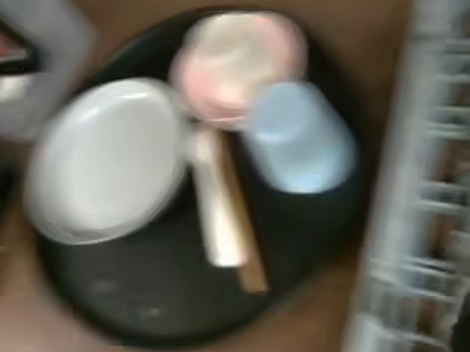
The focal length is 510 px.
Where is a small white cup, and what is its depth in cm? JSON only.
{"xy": [295, 134], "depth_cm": 37.8}
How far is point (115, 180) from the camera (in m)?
0.530
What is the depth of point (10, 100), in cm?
59.2
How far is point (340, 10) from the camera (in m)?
0.527
